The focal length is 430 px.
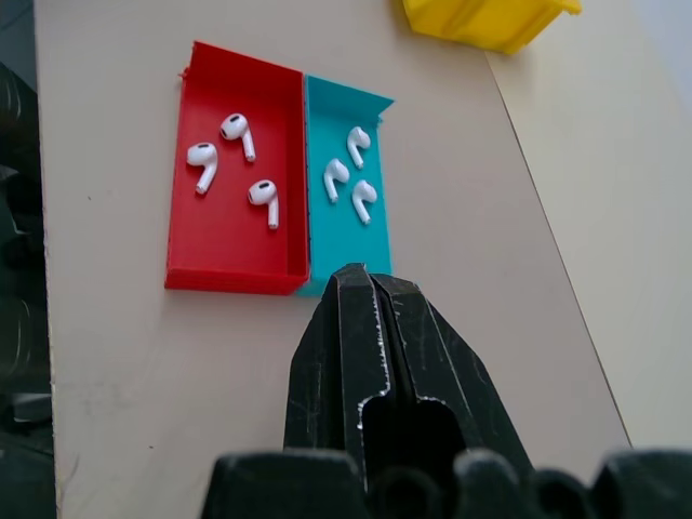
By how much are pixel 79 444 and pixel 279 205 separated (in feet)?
0.543

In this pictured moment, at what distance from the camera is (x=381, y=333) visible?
0.067 meters

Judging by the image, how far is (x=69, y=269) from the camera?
21.5 cm

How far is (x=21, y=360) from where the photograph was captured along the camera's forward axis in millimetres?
371

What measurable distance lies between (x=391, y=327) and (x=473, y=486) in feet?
0.088

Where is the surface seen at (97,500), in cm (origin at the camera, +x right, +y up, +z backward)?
(-10.8, -10.9, -18.9)

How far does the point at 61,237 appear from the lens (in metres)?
0.218

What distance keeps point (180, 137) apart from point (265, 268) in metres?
0.096

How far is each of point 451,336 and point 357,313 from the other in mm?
16

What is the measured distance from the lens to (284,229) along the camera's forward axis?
10.66 inches

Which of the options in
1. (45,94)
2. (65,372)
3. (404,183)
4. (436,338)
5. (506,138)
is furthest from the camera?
(506,138)

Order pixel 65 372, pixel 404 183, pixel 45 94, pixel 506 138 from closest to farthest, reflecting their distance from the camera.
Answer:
pixel 65 372 < pixel 45 94 < pixel 404 183 < pixel 506 138

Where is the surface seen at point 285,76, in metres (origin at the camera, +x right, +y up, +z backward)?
(-0.035, 0.121, -0.283)

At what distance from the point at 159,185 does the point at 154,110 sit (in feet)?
0.173

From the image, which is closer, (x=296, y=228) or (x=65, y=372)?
(x=65, y=372)

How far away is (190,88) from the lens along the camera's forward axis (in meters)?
0.279

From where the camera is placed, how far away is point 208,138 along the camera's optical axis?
271mm

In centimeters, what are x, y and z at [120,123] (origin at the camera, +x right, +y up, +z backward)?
(-13.1, 8.0, -25.3)

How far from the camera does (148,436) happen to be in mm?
205

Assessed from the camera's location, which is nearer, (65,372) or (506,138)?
(65,372)

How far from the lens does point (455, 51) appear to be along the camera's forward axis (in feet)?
1.402

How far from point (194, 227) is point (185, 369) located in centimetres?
8.0

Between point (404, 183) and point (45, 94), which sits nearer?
point (45, 94)
